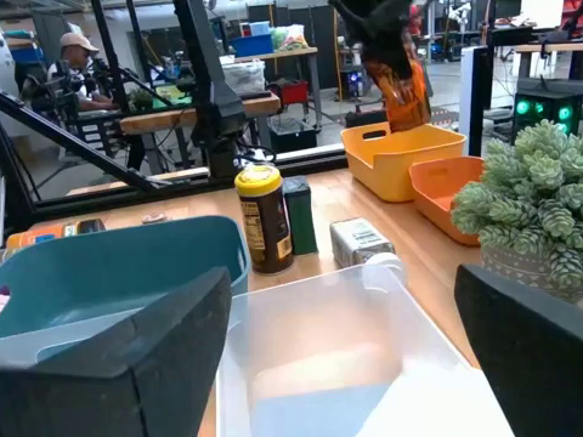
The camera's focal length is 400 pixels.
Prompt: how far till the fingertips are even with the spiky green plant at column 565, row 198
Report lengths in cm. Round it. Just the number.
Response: 17

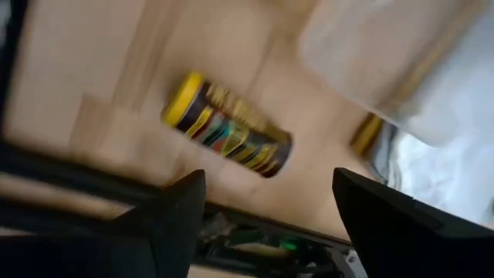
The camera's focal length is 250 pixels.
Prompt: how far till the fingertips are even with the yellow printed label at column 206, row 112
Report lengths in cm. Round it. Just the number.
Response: 9

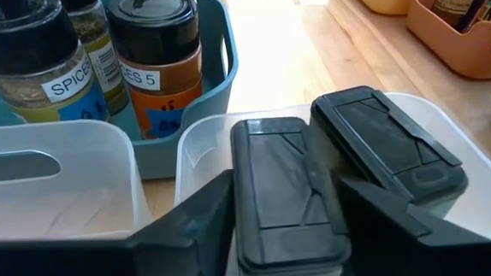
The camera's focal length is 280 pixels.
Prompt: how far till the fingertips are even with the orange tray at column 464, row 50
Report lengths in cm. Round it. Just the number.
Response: 19

